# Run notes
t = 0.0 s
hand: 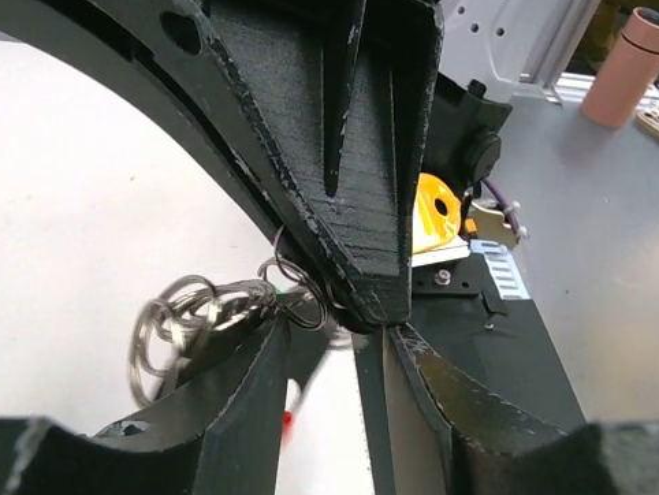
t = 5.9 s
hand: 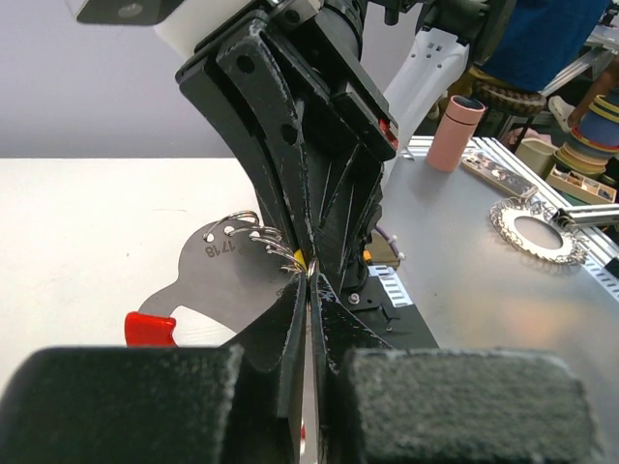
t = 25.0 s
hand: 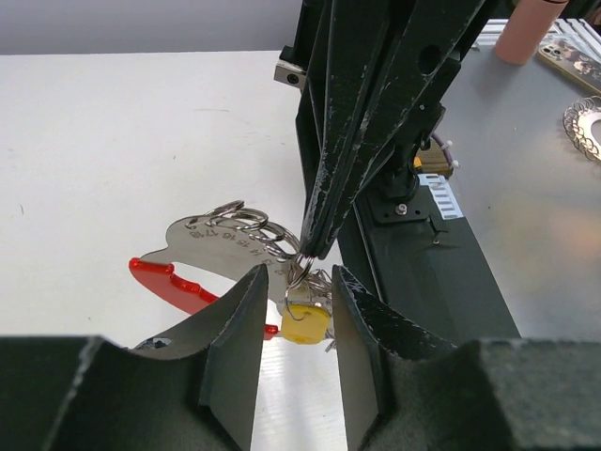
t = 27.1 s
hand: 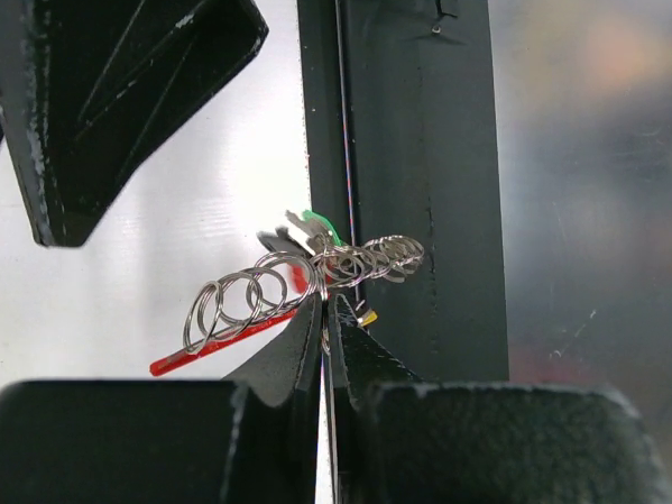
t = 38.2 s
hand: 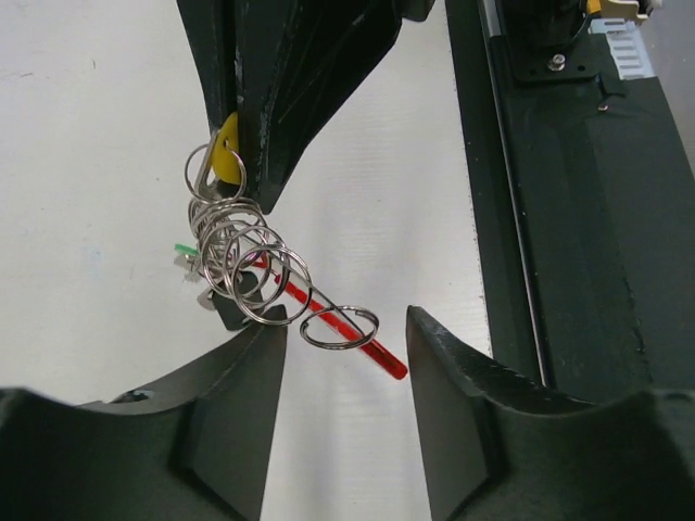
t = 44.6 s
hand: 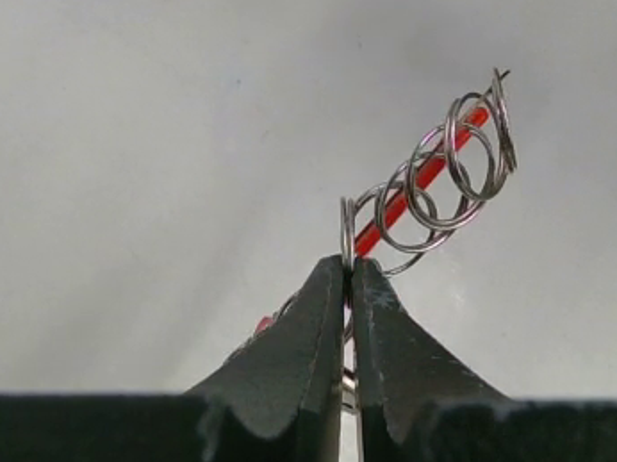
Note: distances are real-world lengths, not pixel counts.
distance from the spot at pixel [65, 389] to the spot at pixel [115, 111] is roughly 5.7 inches
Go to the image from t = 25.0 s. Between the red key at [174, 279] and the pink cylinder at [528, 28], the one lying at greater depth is the pink cylinder.
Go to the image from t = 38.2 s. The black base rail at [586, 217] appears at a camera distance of 12.3 inches.
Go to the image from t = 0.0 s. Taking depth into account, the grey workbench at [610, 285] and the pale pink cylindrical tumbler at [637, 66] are 12.8 inches apart.
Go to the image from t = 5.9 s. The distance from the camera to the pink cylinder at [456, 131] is 28.1 inches.
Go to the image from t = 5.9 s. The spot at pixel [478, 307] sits 20.1 inches from the camera.
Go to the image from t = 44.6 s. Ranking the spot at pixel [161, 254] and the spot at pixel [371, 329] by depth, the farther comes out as the spot at pixel [161, 254].
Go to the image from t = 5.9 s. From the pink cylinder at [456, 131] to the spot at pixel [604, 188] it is 88.1 inches.
